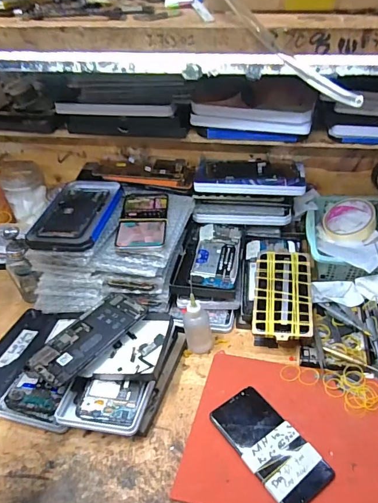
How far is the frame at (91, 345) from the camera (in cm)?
52.1
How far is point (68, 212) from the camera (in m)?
0.586
